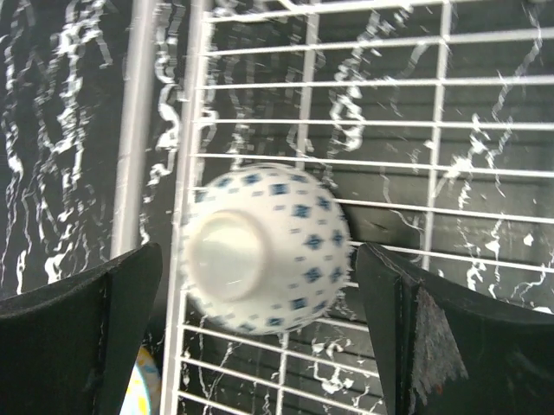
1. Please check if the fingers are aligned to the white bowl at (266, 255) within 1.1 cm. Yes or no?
no
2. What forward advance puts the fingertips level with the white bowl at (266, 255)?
approximately 1.4 cm
